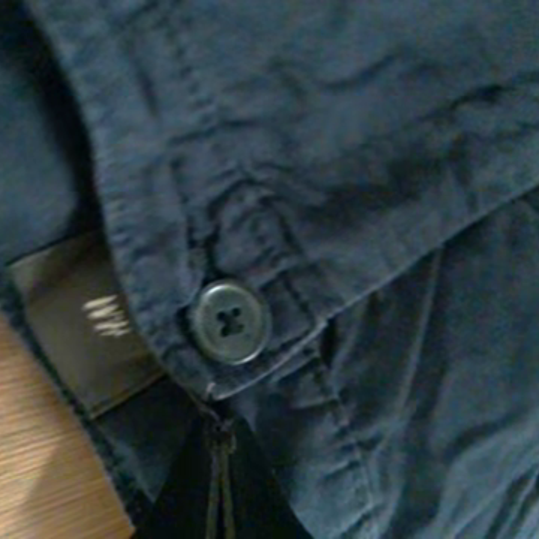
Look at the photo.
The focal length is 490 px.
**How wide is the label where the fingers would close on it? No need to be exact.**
Maybe 2 cm.

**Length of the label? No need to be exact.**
About 4 cm, I think.

